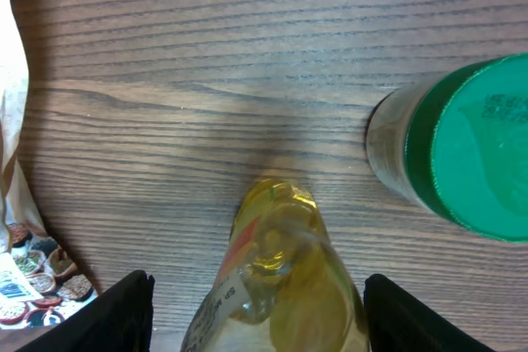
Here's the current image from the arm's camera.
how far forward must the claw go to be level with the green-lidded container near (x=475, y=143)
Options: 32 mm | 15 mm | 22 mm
32 mm
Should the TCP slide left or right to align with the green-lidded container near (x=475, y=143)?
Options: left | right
right
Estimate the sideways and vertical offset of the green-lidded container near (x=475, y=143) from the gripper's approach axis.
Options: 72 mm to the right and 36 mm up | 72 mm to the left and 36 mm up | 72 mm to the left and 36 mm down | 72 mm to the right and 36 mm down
72 mm to the right and 36 mm up
